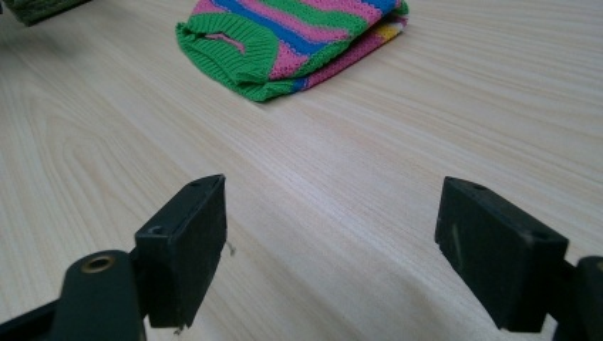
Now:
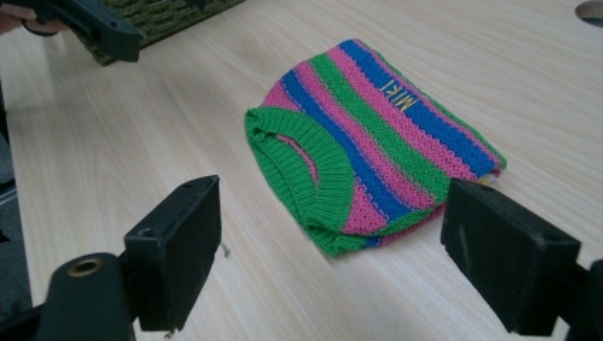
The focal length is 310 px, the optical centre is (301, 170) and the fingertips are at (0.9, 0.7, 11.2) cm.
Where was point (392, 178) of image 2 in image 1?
[311, 33]
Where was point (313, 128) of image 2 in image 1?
[239, 21]
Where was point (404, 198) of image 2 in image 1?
[322, 39]
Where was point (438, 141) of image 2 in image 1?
out of view
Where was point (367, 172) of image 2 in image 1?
[289, 35]
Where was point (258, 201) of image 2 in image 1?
[192, 84]
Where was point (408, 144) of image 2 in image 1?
[323, 10]
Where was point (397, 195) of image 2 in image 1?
[316, 41]
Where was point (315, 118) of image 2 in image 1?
[240, 14]
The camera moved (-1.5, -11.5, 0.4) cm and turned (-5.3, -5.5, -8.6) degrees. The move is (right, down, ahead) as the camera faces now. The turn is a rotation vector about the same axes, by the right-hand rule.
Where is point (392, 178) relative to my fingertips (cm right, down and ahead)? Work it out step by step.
Match in image 1: (311, 33)
Lens distortion: small
Without the rotation = (311, 33) rotated by (5.3, 5.5, 8.6) degrees = (366, 1)
Shift in y = 1 − 178 = -177 px
Pixels from centre = 1 − 170 = -169 px
Depth = (focal length × move down − pixels from centre × move ahead) / shift = (310 × (-11.5) − (-169) × 0.4) / (-177) = (-3565 − (-67.6)) / (-177) = -3497.4 / (-177) = 19.8 cm
Right of the camera = (x − centre x) × depth / focal length = (392 − 301) × 19.8 / 310 = 5.8 cm
Down from the camera = (y − centre y) × depth / focal length = (178 − 170) × 19.8 / 310 = 0.5 cm
Offset = (right, down, depth) − fingertips = (5.8, 0.5, 19.8) − (0.9, 0.7, 11.2) = (4.9, -0.2, 8.6) cm
Between the fingers? no
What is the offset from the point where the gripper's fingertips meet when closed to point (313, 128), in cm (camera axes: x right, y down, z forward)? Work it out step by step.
Match in image 1: (239, 21)
Lens distortion: small
Without the rotation = (239, 21) rotated by (5.3, 5.5, 8.6) degrees = (293, -20)
Shift in y = -20 − 128 = -148 px
Pixels from centre = -20 − 170 = -190 px
Depth = (focal length × move down − pixels from centre × move ahead) / shift = (310 × (-11.5) − (-190) × 0.4) / (-148) = (-3565 − (-76)) / (-148) = -3489 / (-148) = 23.6 cm
Right of the camera = (x − centre x) × depth / focal length = (313 − 301) × 23.6 / 310 = 0.9 cm
Down from the camera = (y − centre y) × depth / focal length = (128 − 170) × 23.6 / 310 = -3.2 cm
Offset = (right, down, depth) − fingertips = (0.9, -3.2, 23.6) − (0.9, 0.7, 11.2) = (0.0, -3.9, 12.4) cm
Between the fingers? no
